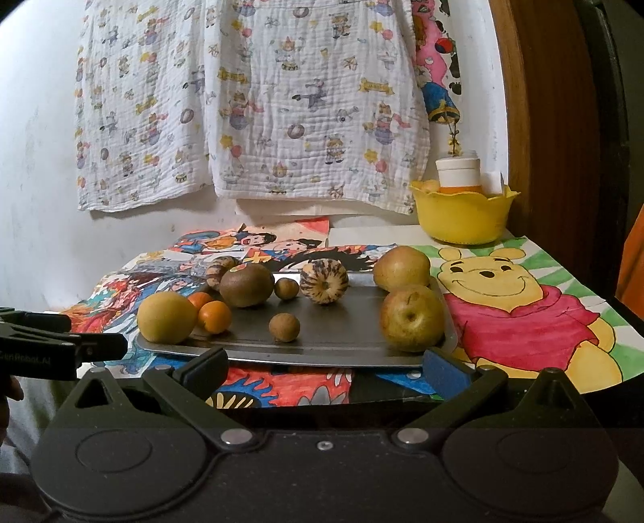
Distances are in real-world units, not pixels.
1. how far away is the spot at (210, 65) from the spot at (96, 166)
45.9 cm.
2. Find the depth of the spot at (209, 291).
38.8 cm.
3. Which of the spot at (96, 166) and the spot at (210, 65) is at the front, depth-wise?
The spot at (210, 65).
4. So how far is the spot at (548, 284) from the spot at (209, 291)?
46.2 cm.
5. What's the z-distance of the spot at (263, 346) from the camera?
26.4 cm.
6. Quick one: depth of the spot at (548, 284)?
32.6 cm.
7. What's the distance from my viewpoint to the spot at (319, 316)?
31.4 cm.
